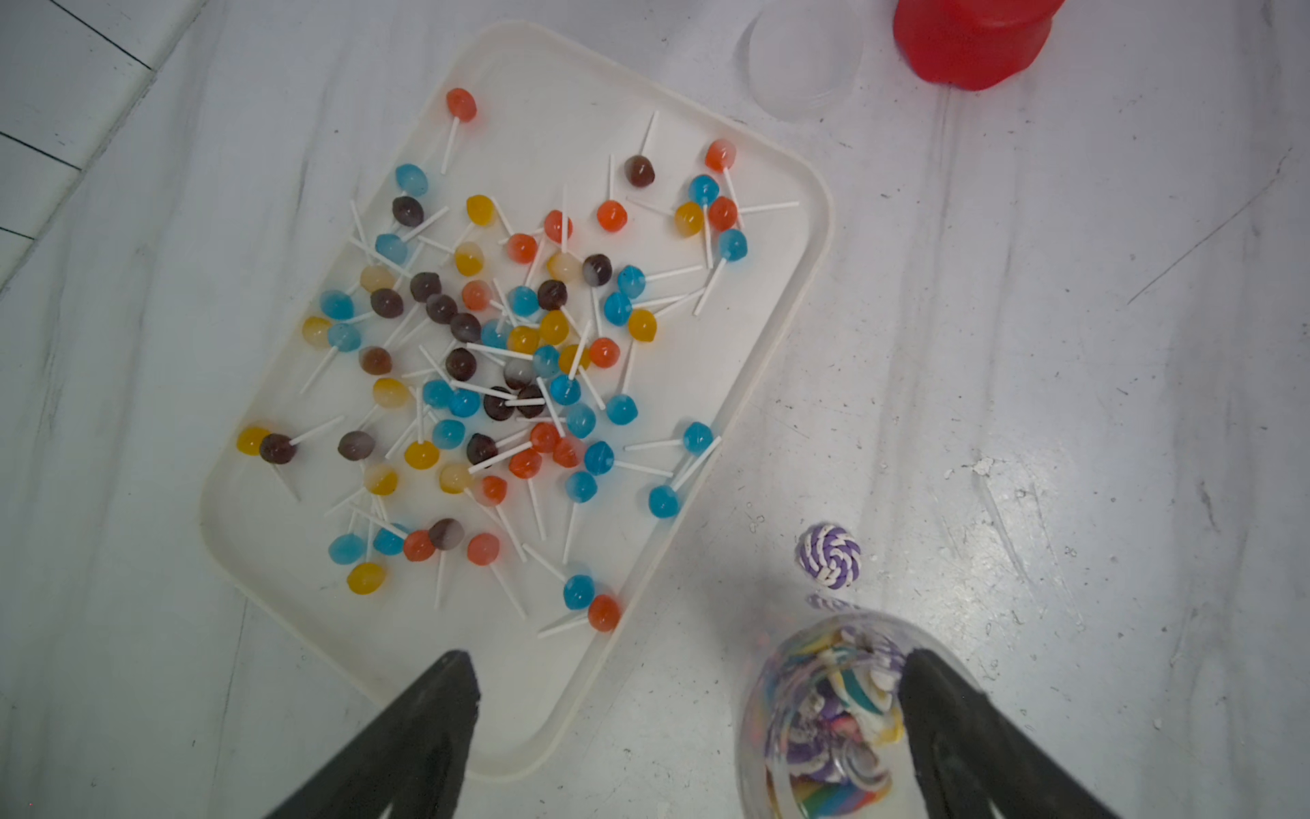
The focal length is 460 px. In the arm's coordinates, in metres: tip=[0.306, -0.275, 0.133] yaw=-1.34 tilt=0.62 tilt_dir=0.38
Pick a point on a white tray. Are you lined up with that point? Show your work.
White tray: pixel (566, 106)
Going straight down, the gripper lands at: (706, 566)
Error right in the image ≈ -0.069 m
Error up in the image ≈ 0.218 m
Image right, in the arm's axes = (cos(yaw), sin(yaw)) = (cos(-1.34), sin(-1.34)) = (0.229, -0.973)
Image up, in the arm's axes = (-sin(yaw), cos(yaw)) = (0.973, 0.229)
Move = error right × image right + error up × image up = -0.069 × (0.229, -0.973) + 0.218 × (0.973, 0.229) = (0.196, 0.117) m
Target = tip + move = (0.306, -0.275) + (0.196, 0.117) = (0.502, -0.158) m
Length of the move = √(0.196² + 0.117²) = 0.228 m
Lined up (within 0.02 m)? 0.228 ≥ 0.02, so no
